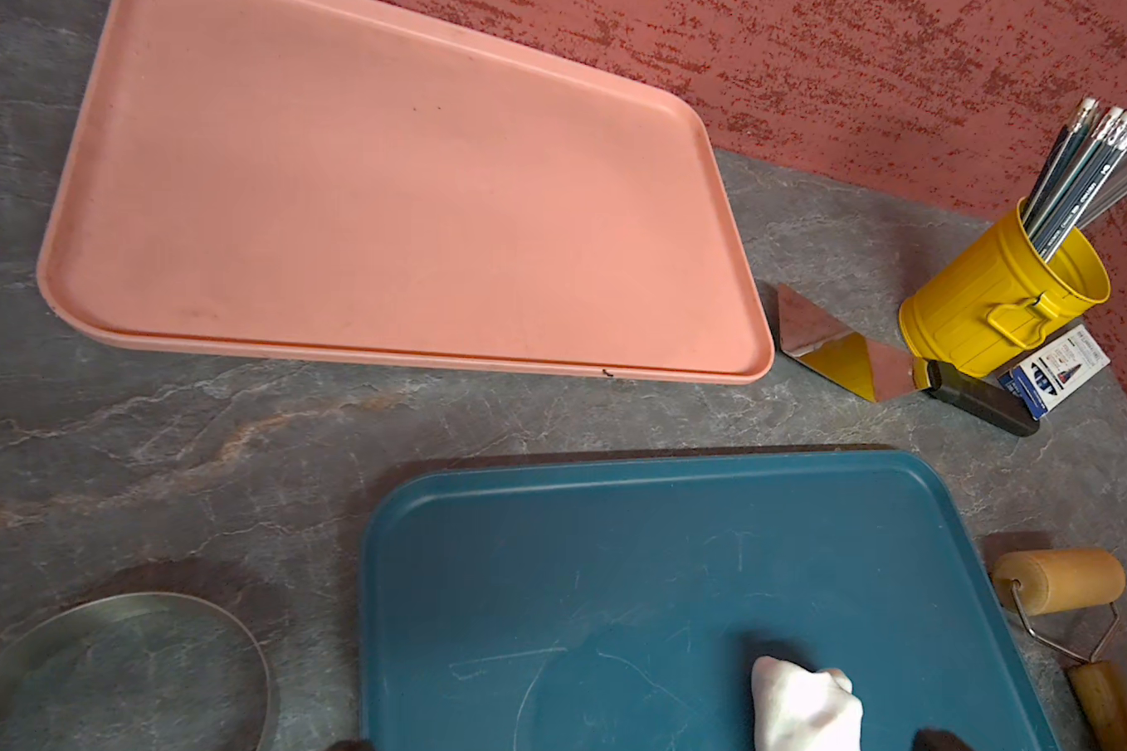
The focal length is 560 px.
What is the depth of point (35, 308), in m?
0.23
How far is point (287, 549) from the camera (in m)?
0.23
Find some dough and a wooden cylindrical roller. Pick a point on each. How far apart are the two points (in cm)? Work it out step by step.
Dough: pixel (807, 707), depth ≈ 24.8 cm
Wooden cylindrical roller: pixel (1067, 579), depth ≈ 37.6 cm
Gap in the image plane ≈ 21.5 cm
Depth gap = 37.6 − 24.8 = 12.8 cm
Distance = √(gap in the image plane² + depth gap²) = √(21.5² + 12.8²) = 25.0 cm
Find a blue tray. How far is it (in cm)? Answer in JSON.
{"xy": [580, 597], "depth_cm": 27.2}
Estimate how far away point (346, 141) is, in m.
0.33
